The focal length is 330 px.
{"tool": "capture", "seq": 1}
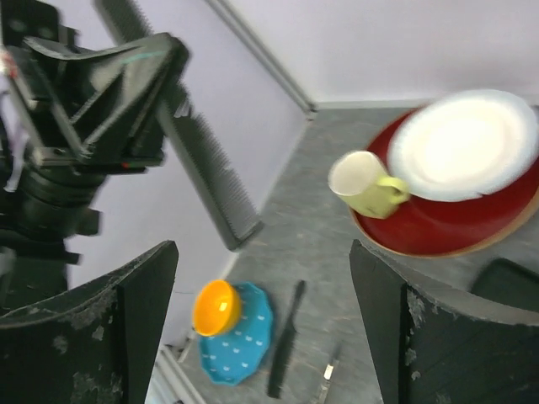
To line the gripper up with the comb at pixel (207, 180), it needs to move 0.029 m to the left.
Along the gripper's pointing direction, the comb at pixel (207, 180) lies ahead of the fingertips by 0.039 m.
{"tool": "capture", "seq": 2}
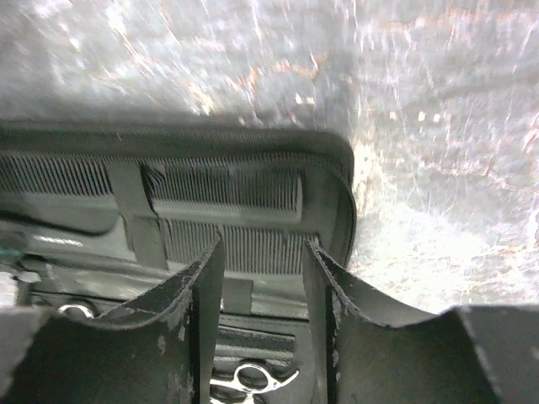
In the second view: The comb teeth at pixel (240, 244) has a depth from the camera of 0.182 m.
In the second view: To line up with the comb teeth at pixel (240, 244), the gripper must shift left.
